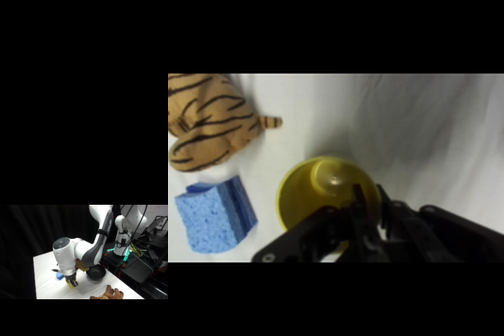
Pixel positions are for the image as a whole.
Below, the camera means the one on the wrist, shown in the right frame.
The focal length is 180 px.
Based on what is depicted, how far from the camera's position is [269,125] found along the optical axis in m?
0.194

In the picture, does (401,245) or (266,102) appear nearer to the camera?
(401,245)

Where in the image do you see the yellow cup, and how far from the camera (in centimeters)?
[318,194], 20.1 centimeters

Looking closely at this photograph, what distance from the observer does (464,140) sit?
18.9cm

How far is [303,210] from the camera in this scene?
0.578ft

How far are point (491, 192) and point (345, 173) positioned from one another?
0.531 ft

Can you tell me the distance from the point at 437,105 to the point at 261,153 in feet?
0.646

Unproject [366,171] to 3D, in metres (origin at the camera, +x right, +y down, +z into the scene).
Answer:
(0.034, 0.002, 0.207)

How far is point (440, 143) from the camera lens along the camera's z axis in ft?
0.628

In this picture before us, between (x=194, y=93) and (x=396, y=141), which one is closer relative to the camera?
(x=194, y=93)

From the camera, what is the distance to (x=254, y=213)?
23.4cm

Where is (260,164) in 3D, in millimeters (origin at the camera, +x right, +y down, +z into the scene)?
(-91, -7, 216)

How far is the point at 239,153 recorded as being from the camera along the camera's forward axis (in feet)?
0.707

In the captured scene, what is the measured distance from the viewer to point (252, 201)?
0.756ft

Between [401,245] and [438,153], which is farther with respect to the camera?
[438,153]

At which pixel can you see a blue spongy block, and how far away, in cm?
(216, 213), 19.2 cm

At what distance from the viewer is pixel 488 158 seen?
0.191 m

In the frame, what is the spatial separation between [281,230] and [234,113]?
151 millimetres

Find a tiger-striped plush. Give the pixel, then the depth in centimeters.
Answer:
[209,120], 15.1 centimeters

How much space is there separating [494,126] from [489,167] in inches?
1.66
